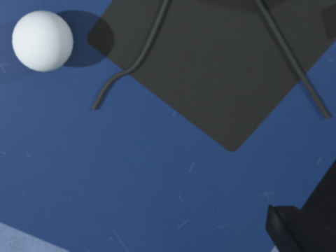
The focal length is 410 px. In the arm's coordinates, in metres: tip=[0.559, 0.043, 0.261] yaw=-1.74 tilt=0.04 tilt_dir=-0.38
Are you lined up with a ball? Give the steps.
Ball: pixel (42, 41)
Going straight down, the gripper lands at: (111, 57)
Offset right in the picture ≈ -0.062 m
Offset up in the picture ≈ 0.022 m
Picture right, in the arm's axes = (cos(yaw), sin(yaw)) = (cos(-1.74), sin(-1.74)) = (-0.168, -0.986)
Picture up, in the arm's axes = (-sin(yaw), cos(yaw)) = (0.986, -0.168)
Move = offset right × picture right + offset up × picture up = -0.062 × (-0.168, -0.986) + 0.022 × (0.986, -0.168) = (0.032, 0.057) m
New position = tip + move = (0.559, 0.043) + (0.032, 0.057) = (0.591, 0.100) m
Distance to move = √(0.032² + 0.057²) = 0.065 m
Lined up (within 0.02 m)? 0.065 ≥ 0.02, so no
